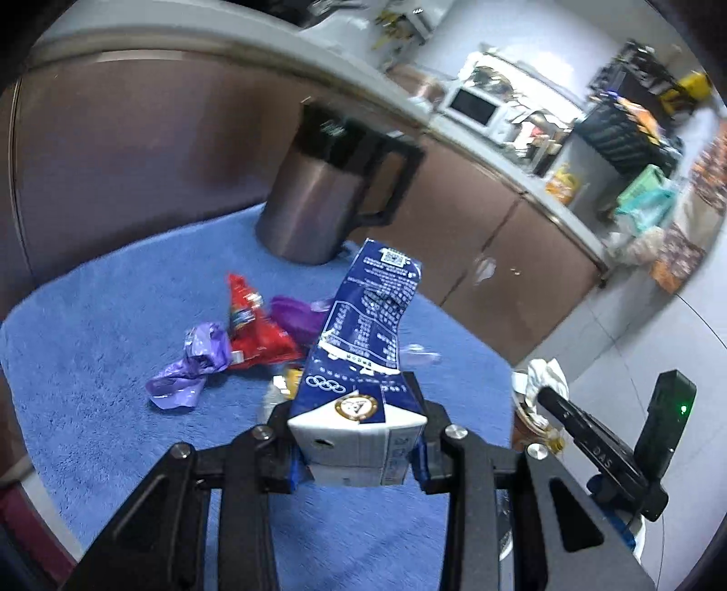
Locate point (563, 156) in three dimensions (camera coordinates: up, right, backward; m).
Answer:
(0.804, 1.098, -1.044)

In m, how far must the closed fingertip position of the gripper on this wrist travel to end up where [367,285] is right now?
0.047

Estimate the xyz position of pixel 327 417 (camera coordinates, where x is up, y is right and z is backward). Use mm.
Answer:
(-32, -9, -76)

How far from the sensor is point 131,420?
0.555 ft

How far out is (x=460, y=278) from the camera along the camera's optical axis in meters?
1.103

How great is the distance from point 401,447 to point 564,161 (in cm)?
167.5

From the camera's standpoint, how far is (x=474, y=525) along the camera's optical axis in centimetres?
4.1

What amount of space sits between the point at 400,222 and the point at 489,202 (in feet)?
1.267

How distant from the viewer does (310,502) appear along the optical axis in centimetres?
19.8

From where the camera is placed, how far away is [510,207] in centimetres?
89.1

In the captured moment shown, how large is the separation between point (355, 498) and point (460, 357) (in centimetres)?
30.1

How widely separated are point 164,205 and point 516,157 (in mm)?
1541

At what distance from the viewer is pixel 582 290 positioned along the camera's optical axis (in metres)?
0.845

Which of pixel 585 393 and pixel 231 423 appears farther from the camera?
pixel 585 393

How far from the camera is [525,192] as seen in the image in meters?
0.834

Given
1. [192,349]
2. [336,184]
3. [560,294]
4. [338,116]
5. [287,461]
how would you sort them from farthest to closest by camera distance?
[560,294] → [336,184] → [338,116] → [192,349] → [287,461]

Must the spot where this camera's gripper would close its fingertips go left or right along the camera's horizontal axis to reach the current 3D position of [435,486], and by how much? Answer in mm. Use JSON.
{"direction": "right", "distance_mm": 22}

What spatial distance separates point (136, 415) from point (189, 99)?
38.4cm

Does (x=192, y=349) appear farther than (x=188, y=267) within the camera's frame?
No

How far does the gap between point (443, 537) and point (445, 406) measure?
0.179 metres

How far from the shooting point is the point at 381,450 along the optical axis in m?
0.078

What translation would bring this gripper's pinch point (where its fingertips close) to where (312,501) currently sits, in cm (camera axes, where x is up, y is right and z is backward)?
(-13.6, -4.1, -6.9)

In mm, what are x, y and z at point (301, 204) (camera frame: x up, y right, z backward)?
(148, -84, -384)

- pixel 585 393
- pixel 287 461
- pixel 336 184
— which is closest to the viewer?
pixel 287 461

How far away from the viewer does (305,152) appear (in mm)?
343

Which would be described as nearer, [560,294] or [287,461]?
[287,461]

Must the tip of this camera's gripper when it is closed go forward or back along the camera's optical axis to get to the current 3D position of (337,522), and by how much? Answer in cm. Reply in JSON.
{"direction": "forward", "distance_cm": 6.1}
